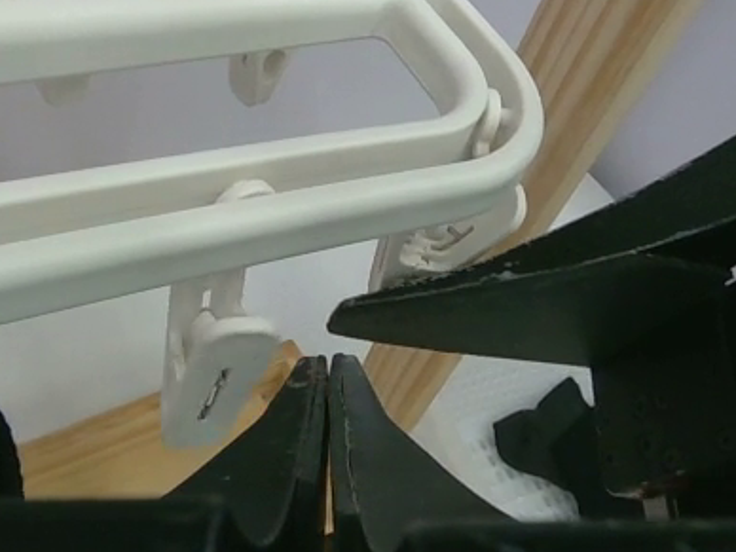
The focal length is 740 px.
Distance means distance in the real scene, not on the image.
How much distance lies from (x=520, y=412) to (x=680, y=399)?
497 millimetres

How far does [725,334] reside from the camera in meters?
0.171

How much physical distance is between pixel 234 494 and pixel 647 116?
0.918m

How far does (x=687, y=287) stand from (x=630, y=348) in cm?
3.3

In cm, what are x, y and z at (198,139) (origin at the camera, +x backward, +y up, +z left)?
(-60.7, 11.3, 14.1)

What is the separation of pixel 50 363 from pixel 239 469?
0.561 meters

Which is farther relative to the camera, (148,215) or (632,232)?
(632,232)

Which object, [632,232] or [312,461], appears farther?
[632,232]

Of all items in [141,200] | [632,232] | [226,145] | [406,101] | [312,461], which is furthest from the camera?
[406,101]

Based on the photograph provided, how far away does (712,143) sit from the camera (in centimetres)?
84.7

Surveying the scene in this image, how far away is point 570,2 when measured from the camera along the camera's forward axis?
0.862 ft

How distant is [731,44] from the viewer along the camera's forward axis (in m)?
0.797

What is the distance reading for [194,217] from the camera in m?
0.114

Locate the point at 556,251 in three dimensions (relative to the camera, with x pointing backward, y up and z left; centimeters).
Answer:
(-17.0, 0.6, -4.2)

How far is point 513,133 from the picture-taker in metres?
0.153

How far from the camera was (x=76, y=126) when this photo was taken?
20.70 inches

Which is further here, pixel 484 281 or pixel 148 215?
pixel 484 281

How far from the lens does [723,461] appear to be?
166mm

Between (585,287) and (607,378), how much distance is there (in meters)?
0.047

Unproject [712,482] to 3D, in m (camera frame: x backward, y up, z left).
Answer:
(-0.173, -0.047, -0.078)

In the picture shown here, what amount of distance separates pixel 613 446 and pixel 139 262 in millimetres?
142

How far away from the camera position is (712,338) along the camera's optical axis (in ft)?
0.570

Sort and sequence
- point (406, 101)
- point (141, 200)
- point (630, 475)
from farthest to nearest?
point (406, 101) → point (630, 475) → point (141, 200)
